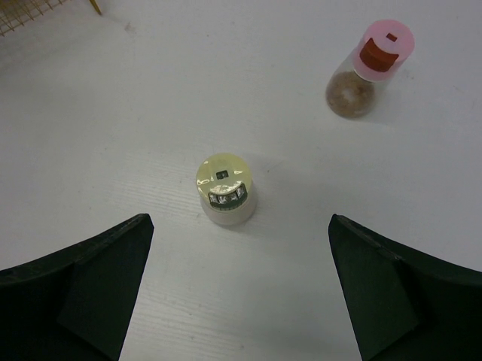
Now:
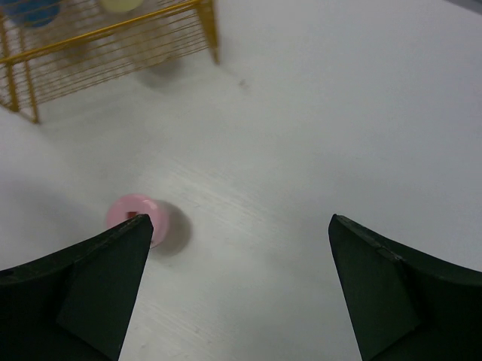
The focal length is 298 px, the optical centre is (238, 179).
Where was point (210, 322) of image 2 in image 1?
hidden
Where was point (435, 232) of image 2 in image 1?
[345, 118]
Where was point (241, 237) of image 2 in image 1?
[161, 162]
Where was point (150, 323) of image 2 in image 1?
hidden
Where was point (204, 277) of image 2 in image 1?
[132, 207]
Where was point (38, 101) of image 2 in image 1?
out of view
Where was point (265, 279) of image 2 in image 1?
[190, 195]
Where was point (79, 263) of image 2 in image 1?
on the gripper
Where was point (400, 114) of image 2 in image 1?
[296, 19]
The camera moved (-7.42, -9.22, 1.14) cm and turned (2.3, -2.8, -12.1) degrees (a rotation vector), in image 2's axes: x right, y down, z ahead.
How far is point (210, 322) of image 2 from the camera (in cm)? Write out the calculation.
Same point in image 1: hidden, so can't triangulate
Depth by eye ≈ 32.8 cm
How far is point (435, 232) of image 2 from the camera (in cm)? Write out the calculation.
Same point in image 1: (345, 118)
Lens distortion: small
With the camera's turn undone = (345, 118) rotated by (-2.3, 2.8, 12.1) degrees = (370, 155)
Disparity in y = 155 - 232 = -77 px
Pixels from centre = 155 - 179 = -24 px
Depth = (focal length · move down - pixels from centre · move ahead) / disparity = (298 · (-9.22) - (-24) · 1.14) / (-77) = (-2747.56 - (-27.36)) / (-77) = -2720.2 / (-77) = 35.3 cm
